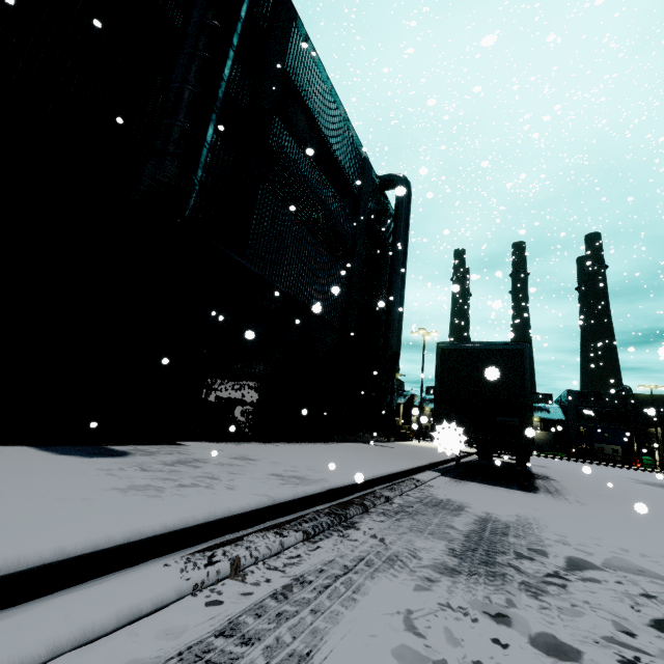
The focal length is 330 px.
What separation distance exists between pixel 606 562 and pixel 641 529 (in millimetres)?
3207

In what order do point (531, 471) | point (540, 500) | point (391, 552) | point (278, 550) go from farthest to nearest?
1. point (531, 471)
2. point (540, 500)
3. point (391, 552)
4. point (278, 550)

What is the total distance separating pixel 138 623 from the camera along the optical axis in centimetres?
174

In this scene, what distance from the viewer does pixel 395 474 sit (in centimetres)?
711

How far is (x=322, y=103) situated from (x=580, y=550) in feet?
53.6

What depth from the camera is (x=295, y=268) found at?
12.2 metres

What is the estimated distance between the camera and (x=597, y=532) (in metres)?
5.09

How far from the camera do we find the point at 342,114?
1573 cm

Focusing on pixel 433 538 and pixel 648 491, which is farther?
pixel 648 491

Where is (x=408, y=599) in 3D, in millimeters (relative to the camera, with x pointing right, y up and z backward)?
(532, -1862, -2314)

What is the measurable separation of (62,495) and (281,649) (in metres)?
2.27

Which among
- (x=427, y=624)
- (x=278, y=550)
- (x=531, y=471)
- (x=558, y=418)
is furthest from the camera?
(x=558, y=418)

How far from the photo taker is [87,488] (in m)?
3.06

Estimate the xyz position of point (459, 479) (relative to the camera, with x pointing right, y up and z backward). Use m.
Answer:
(3.57, -4.16, -9.34)

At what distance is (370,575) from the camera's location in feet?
8.55

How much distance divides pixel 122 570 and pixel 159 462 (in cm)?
299

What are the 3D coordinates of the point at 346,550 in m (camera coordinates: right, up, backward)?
(0.13, -2.02, -3.07)

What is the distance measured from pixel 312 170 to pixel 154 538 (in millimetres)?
13652

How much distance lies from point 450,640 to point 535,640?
0.60 meters

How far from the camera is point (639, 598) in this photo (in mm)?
2838

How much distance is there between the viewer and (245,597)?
2.10 m

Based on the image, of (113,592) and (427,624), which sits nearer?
(113,592)

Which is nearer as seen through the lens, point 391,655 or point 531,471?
point 391,655
